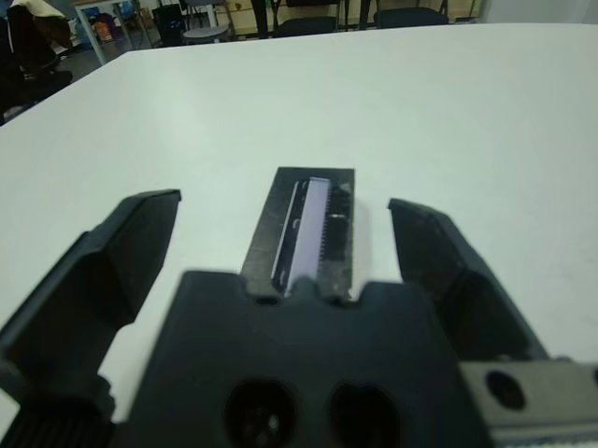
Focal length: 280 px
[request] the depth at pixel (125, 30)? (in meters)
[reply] 3.522 meters.
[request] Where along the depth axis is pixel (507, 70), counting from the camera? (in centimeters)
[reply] 33.4 centimeters.
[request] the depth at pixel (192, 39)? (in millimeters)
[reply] 2259 millimeters.
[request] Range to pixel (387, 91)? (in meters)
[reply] 0.336 meters.
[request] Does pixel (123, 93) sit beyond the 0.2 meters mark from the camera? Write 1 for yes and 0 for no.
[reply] 1
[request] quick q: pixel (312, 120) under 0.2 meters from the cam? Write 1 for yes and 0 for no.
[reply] 0
